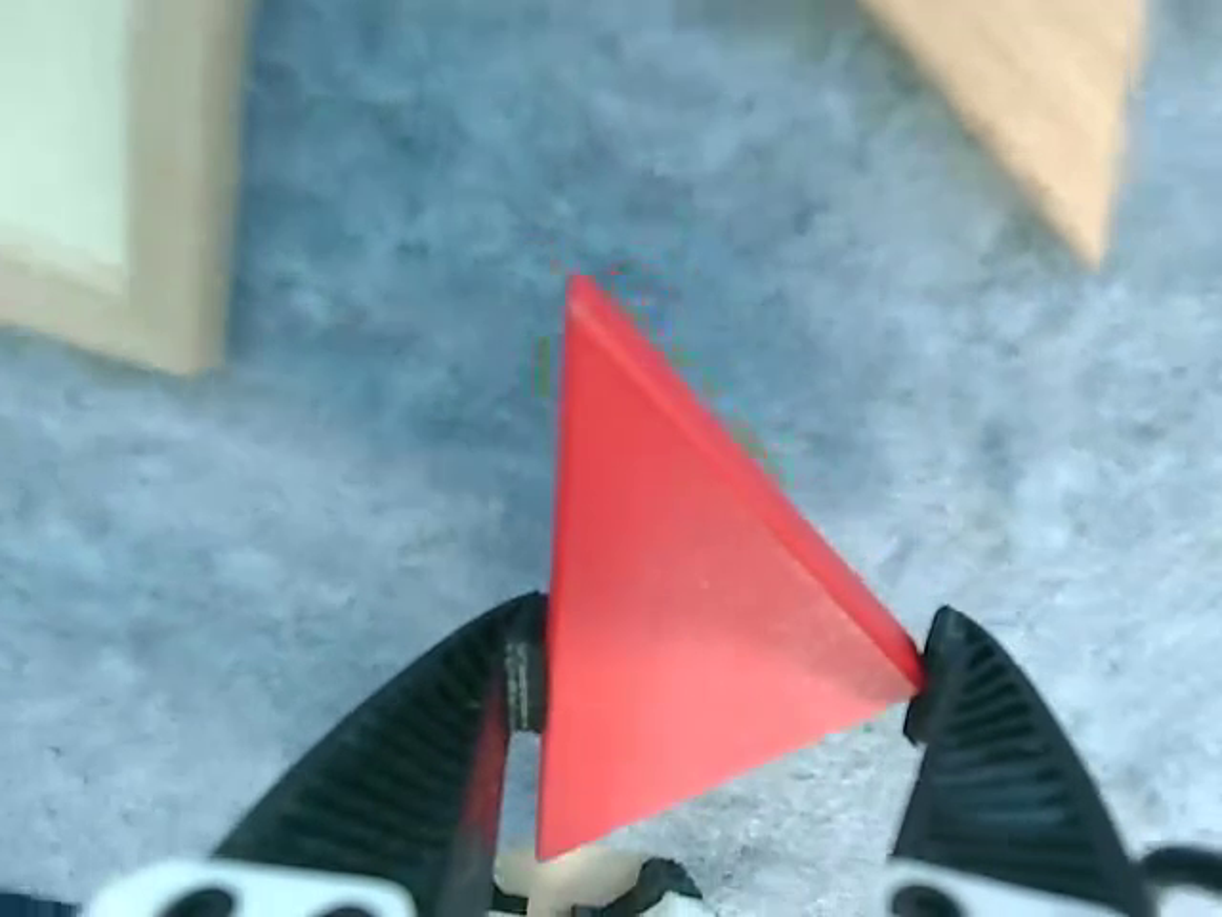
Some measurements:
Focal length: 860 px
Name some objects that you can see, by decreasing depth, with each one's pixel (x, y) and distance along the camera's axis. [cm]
- wooden frame: [163, 308], 11.4 cm
- wooden block: [119, 151], 10.9 cm
- wooden block: [1045, 85], 9.6 cm

